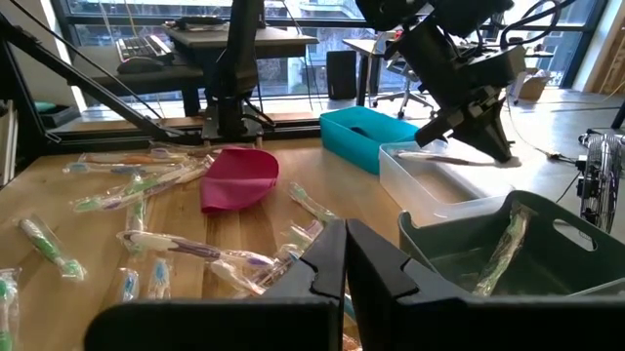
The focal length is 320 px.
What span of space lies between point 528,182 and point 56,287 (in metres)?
2.604

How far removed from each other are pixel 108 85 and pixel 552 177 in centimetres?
273.4

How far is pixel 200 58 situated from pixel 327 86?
102.72 inches

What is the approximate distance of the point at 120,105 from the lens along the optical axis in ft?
1.932

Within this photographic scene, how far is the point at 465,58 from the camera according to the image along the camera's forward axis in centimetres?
39.2

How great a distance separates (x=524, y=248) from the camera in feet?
1.301

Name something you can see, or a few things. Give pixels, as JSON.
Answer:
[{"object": "blue bin", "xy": [359, 132]}]

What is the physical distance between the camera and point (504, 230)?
16.08 inches

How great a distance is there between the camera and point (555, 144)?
2856 millimetres

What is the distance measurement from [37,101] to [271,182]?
3.484m

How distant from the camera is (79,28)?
293.6 cm

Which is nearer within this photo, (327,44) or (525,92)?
(327,44)

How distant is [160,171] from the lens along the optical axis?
0.547 metres

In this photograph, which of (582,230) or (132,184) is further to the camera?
(132,184)

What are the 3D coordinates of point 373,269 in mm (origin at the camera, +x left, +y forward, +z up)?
(-12, 72, -21)

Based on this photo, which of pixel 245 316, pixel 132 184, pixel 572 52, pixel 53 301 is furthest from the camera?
pixel 572 52

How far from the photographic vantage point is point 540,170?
2420mm

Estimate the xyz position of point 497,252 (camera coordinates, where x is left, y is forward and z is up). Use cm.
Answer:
(-20.6, 36.6, -8.8)
